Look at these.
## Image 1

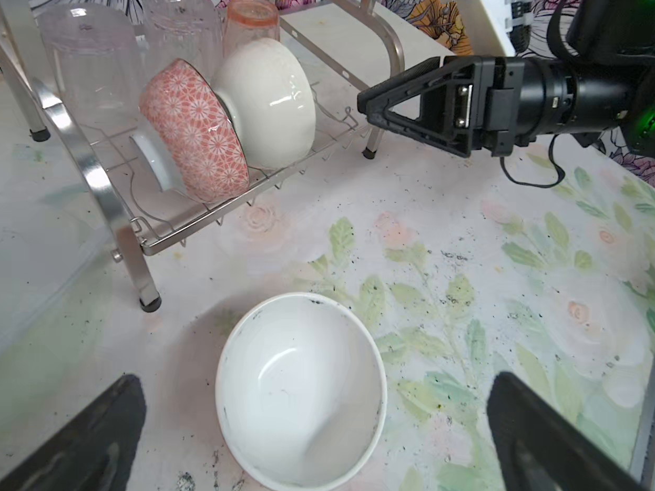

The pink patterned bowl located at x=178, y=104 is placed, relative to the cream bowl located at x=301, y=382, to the left in this shot.
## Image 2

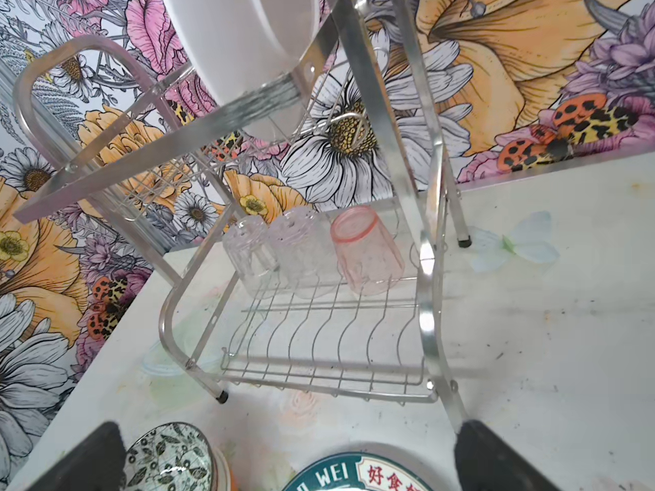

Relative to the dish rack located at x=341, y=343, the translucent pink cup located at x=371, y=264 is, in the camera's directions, 2 cm to the right, 10 cm up and 7 cm back.
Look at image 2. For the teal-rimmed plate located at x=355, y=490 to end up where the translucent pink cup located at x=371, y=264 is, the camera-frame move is 3 cm to the right, 20 cm up and 6 cm forward.
